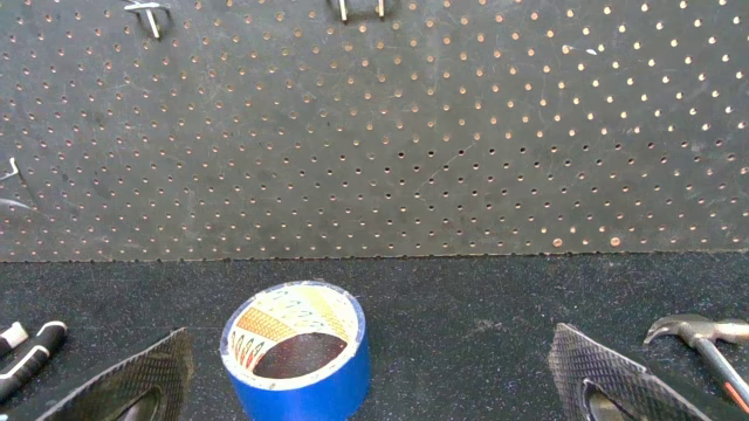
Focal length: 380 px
On which side of the hammer seen at column 698, row 331, left or right as the camera sees it, should a brace go so it doesn't tip when the gripper pulls it sideways? left
Does the hammer seen at column 698, row 331 come before or after the image centre in a right-to-left scan? before
